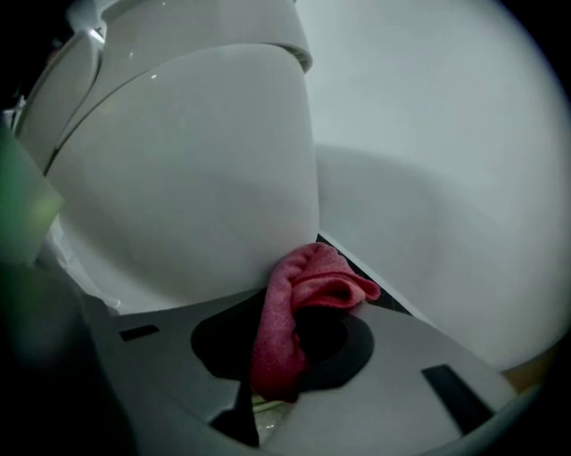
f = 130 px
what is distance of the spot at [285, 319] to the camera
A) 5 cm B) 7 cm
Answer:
B)
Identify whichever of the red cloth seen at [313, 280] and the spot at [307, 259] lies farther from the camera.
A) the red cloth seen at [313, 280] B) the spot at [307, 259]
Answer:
B)
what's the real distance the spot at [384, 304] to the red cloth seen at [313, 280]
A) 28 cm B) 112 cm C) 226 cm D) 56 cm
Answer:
A)
